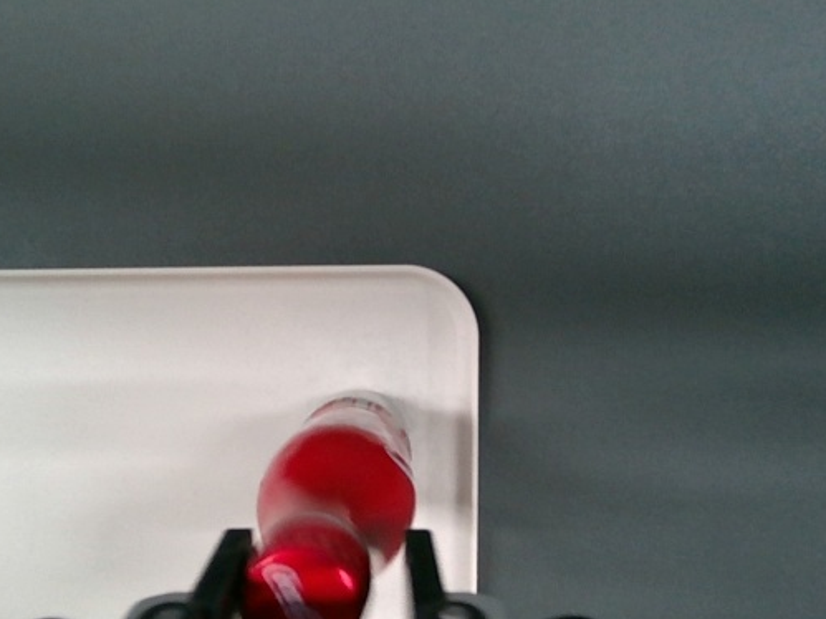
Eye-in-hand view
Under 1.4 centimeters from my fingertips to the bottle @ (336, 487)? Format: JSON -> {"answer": false}
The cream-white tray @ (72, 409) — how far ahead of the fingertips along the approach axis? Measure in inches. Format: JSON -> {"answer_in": 6.7}
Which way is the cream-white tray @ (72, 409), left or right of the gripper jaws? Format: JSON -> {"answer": "left"}
